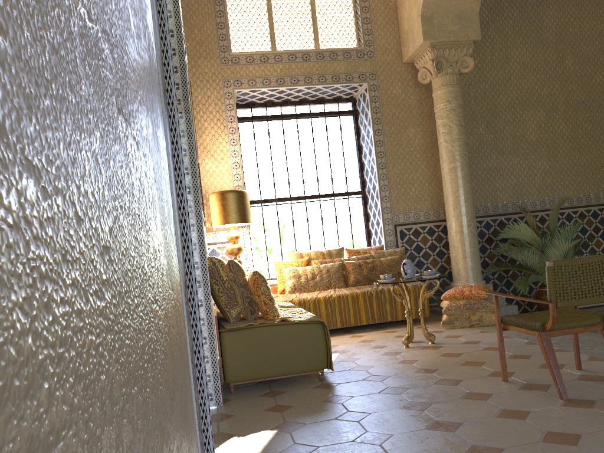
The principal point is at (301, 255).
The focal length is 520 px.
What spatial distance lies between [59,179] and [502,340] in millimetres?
5386

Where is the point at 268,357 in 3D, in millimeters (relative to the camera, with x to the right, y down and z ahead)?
(-385, 1152, 5928)

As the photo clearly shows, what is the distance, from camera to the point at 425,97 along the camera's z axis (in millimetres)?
11213

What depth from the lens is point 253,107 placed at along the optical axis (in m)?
11.6

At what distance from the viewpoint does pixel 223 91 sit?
10.5 meters

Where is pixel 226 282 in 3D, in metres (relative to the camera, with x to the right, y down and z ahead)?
(-0.89, 0.32, 6.14)

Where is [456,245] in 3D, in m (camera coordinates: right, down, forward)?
(3.08, -0.21, 10.42)

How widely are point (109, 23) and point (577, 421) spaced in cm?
430

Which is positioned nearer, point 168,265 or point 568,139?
point 168,265

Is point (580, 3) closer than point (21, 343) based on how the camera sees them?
No

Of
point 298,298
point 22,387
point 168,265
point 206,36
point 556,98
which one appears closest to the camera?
point 22,387

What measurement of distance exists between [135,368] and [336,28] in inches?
461

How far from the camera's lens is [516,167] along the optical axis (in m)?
11.5

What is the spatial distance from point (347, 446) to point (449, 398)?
140cm

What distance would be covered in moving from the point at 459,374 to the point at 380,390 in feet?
3.21

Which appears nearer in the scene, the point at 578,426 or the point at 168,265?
the point at 168,265

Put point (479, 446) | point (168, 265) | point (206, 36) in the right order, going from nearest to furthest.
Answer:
point (168, 265)
point (479, 446)
point (206, 36)

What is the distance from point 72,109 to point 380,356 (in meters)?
6.92

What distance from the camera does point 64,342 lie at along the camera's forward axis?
407mm

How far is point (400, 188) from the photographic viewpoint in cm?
1108

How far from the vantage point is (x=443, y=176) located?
34.7 feet

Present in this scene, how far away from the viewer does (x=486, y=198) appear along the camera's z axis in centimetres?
1140

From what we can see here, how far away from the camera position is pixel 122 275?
27.0 inches
